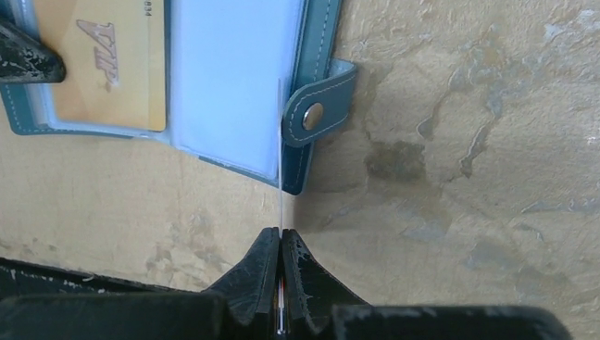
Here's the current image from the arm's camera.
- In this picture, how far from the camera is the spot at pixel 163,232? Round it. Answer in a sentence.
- The z-distance from the camera to the spot at pixel 163,232 is 0.24 m.
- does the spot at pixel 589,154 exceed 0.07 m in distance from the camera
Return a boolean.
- true
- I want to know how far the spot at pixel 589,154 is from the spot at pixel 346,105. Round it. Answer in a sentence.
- A straight line from the spot at pixel 589,154 to the spot at pixel 346,105 would be 0.09 m long.
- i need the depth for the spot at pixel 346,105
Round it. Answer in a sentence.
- The depth at the spot at pixel 346,105 is 0.16 m.
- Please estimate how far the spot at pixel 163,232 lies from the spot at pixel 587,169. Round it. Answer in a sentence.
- The actual distance between the spot at pixel 163,232 and the spot at pixel 587,169 is close to 0.21 m.
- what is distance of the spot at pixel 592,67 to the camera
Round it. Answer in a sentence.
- The spot at pixel 592,67 has a depth from the camera of 0.13 m.
